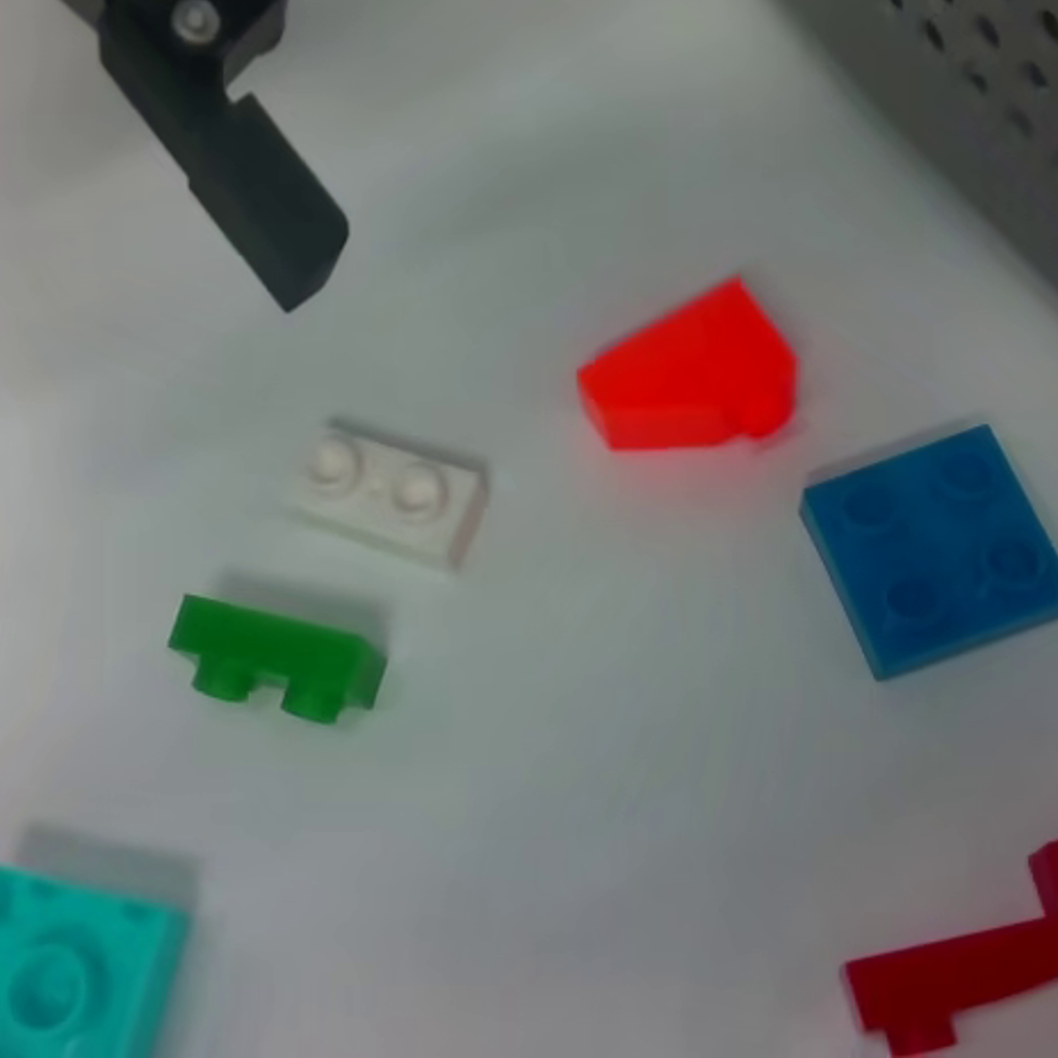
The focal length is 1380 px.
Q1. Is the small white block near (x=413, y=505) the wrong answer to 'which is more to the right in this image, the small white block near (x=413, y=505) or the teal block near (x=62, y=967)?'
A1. no

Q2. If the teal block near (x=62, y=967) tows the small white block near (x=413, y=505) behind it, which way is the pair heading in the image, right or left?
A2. left

